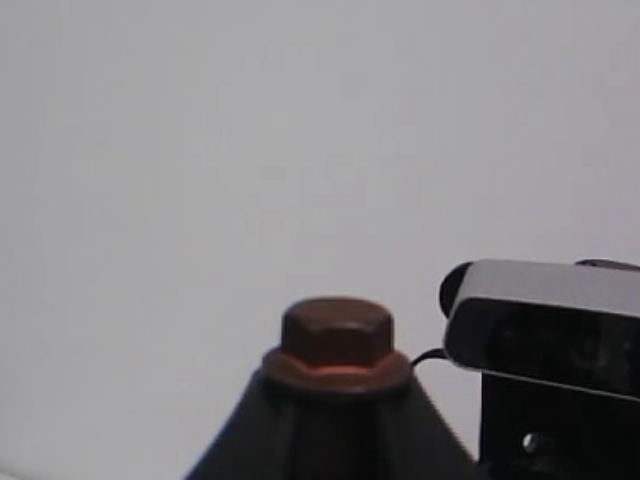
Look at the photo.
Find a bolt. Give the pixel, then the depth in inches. (334, 337), 4.3 inches
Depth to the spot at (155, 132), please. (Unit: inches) 23.8 inches
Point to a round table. I can't find the round table in this picture.
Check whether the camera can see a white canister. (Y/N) N
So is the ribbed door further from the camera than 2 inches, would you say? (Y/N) This photo doesn't show any ribbed door.
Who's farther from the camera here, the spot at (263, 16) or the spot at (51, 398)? the spot at (51, 398)
